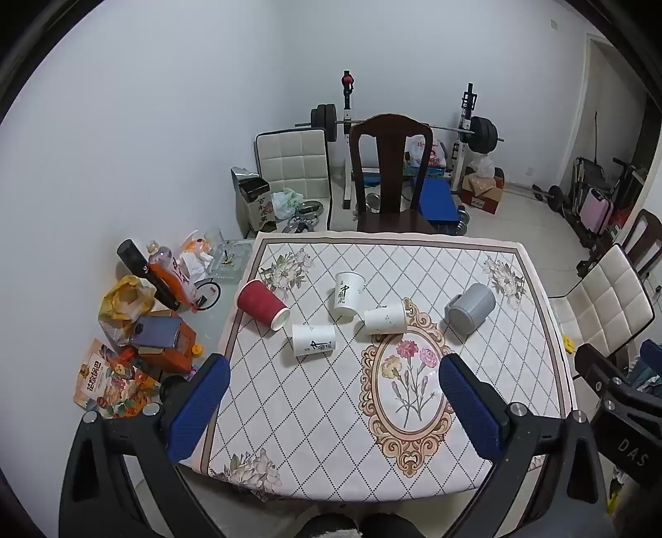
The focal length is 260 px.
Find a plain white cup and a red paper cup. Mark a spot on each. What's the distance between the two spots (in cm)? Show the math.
Plain white cup: pixel (386, 318), depth: about 50.4 cm
Red paper cup: pixel (262, 304), depth: about 53.6 cm
Difference across the image: about 26.2 cm
Depth difference = 53.6 - 50.4 = 3.2 cm
Total distance = sqrt(difference across the image^2 + depth difference^2) = sqrt(26.2^2 + 3.2^2) = 26.4 cm
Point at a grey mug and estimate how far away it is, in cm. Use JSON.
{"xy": [471, 308], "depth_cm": 48.0}
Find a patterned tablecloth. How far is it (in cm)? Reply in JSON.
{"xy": [331, 406], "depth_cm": 45.3}
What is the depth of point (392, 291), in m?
0.614
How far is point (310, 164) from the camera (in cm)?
128.6
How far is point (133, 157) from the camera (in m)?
0.460
